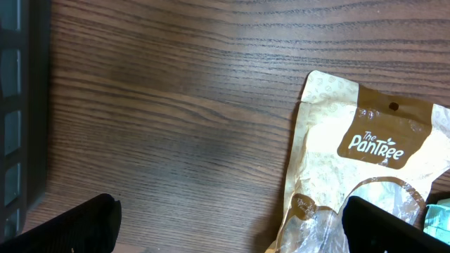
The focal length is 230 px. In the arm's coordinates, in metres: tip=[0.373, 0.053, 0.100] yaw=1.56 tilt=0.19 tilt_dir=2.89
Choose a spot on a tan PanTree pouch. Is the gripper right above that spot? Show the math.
Tan PanTree pouch: pixel (370, 146)
Going straight down, the gripper lands at: (218, 132)
Error right in the image ≈ 0.129 m
Error up in the image ≈ -0.009 m
Image right, in the arm's axes = (cos(yaw), sin(yaw)) = (cos(1.56), sin(1.56)) = (0.011, 1.000)
Image up, in the arm's axes = (-sin(yaw), cos(yaw)) = (-1.000, 0.011)
Move = error right × image right + error up × image up = 0.129 × (0.011, 1.000) + (-0.009) × (-1.000, 0.011) = (0.010, 0.129) m
Goal = tip + move = (0.373, 0.053) + (0.010, 0.129) = (0.383, 0.182) m
Distance to move = √(0.010² + 0.129²) = 0.129 m
Lined up (within 0.02 m)? 0.129 ≥ 0.02, so no
